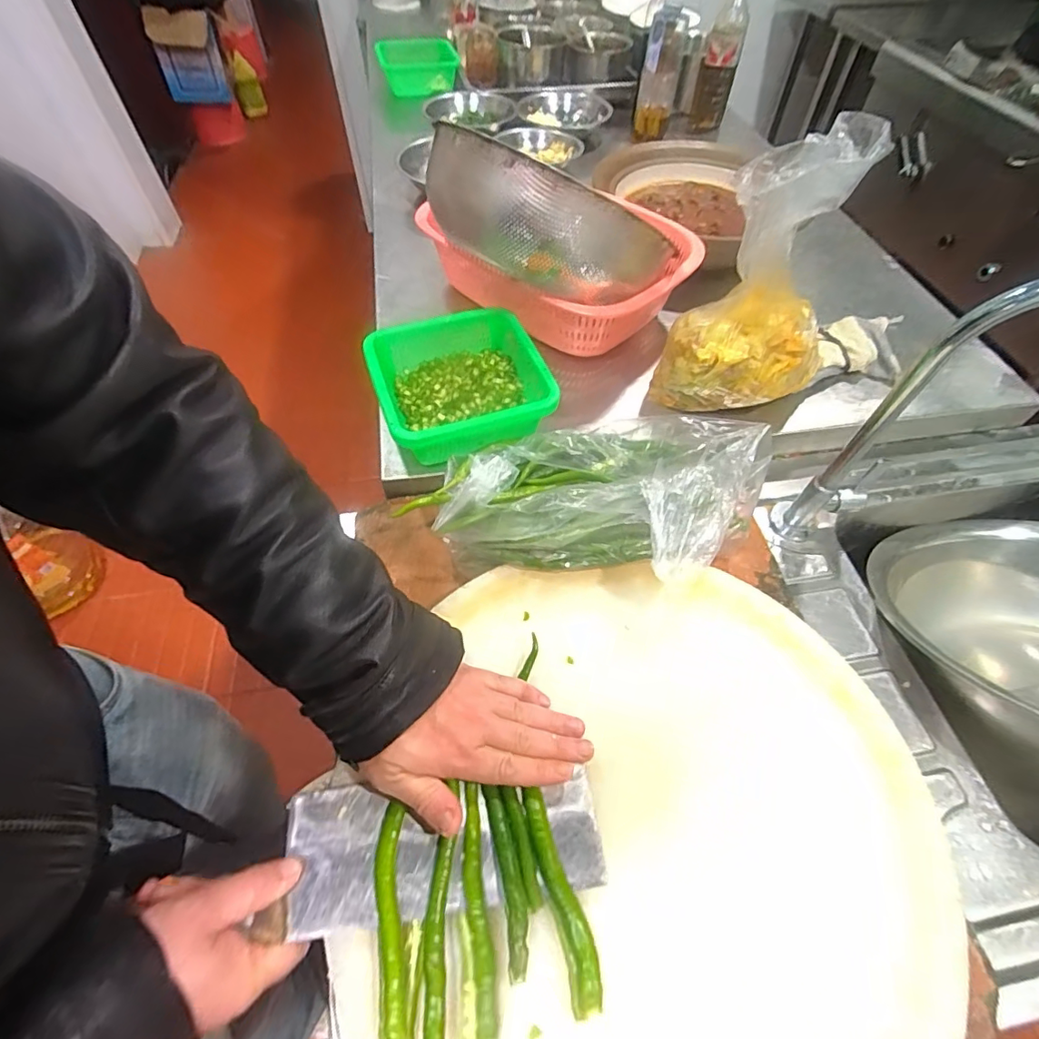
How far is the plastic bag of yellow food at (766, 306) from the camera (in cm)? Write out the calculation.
Edges: (841, 113), (731, 409)
Actual span ≈ 31.9 cm
Span in pixels = √((841 - 731)² + (409 - 113)²) = 316 px
Focal length ≈ 530 px
Distance = focal length · actual span / span in pixels = 530 · 31.9 / 316 = 53.5 cm
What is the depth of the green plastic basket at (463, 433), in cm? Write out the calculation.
Edges: (381, 415), (544, 358)
Actual span ≈ 18.6 cm
Span in pixels = √((544 - 381)² + (415 - 358)²) = 173 px
Distance = focal length · actual span / span in pixels = 530 · 18.6 / 173 = 57.0 cm
